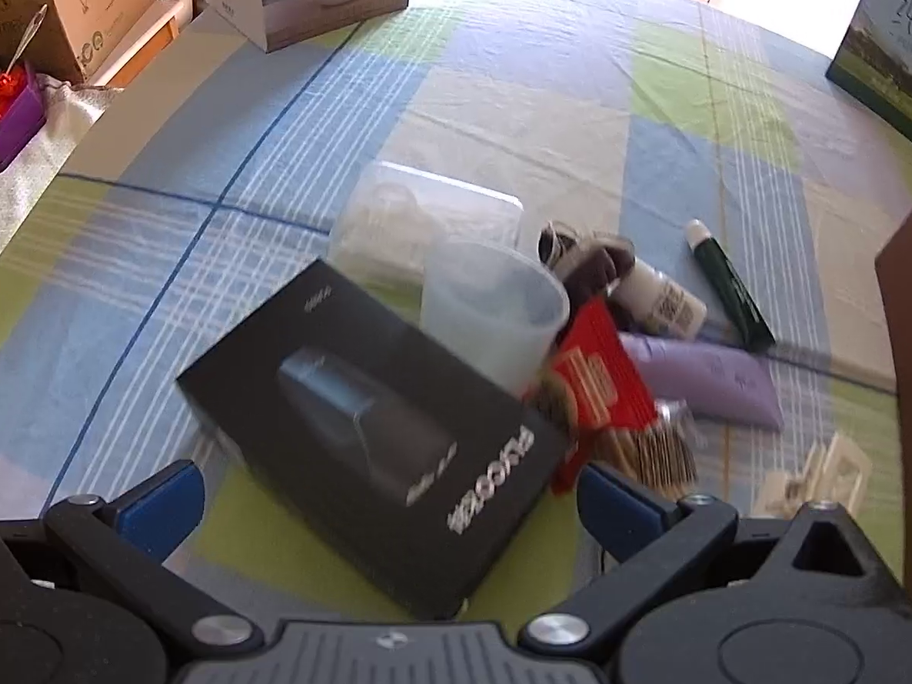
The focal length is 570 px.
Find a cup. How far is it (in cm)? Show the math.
Position in the image: (494, 304)
Endpoints: (424, 268), (551, 343)
Apparent size = sqrt((551 - 424)^2 + (343 - 268)^2) = 147 px
Actual size: about 5.1 cm
Depth = focal length * actual size / apparent size = 570 * 5.1 / 147 = 19.8 cm
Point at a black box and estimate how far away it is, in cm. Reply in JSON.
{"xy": [417, 467], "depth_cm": 17.9}
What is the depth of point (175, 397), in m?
0.236
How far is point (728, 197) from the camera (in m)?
0.313
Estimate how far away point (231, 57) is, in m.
0.374
